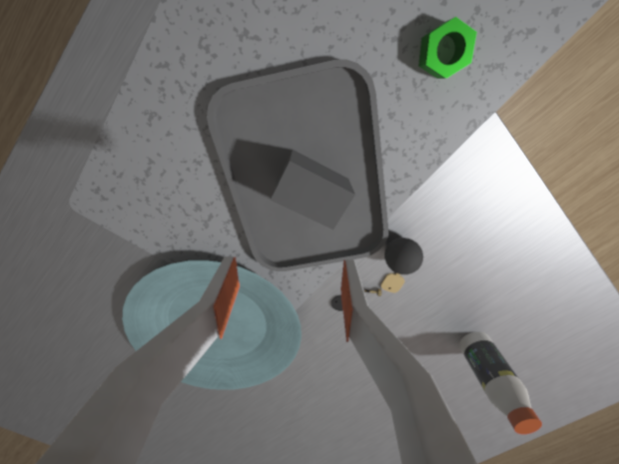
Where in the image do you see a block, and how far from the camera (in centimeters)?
(312, 190), 25.5 centimeters

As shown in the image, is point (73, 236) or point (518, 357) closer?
point (73, 236)

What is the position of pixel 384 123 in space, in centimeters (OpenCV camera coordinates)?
(7.5, -10.9, 27.8)

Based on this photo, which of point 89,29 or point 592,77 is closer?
point 89,29

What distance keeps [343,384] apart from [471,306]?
0.234m

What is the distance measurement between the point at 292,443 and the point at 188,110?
589 mm

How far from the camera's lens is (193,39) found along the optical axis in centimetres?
24.5

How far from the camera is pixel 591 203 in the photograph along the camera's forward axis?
46.30 inches

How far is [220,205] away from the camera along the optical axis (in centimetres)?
31.8

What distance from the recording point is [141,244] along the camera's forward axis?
0.342m

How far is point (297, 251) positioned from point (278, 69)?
195mm

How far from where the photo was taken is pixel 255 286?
1.166 ft

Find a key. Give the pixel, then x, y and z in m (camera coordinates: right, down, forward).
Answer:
(336, 303), at (0.037, 0.096, 0.383)

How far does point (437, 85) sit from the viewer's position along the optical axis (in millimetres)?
262

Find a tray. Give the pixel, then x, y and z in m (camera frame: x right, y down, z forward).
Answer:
(317, 130), at (0.008, -0.101, 0.278)

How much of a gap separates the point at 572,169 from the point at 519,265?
1.122 metres

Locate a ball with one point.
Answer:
[403, 255]

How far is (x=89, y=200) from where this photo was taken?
31.6 centimetres

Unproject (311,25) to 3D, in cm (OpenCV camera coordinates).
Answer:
(0.2, -17.9, 24.0)

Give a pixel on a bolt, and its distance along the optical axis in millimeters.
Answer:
(374, 291), 369 millimeters

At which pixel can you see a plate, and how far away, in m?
[248, 333], 0.406 m

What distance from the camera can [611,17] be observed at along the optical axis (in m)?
0.876
